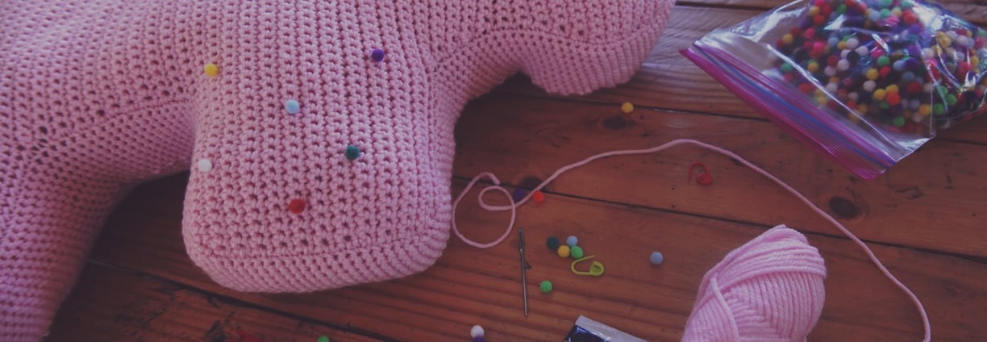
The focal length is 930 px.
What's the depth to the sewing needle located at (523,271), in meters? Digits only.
0.595
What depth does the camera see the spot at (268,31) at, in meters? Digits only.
0.550
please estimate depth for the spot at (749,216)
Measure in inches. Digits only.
23.7
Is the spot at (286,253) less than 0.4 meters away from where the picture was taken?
No.
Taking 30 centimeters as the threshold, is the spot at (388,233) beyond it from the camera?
Yes.
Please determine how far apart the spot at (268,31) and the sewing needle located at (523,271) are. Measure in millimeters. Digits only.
217
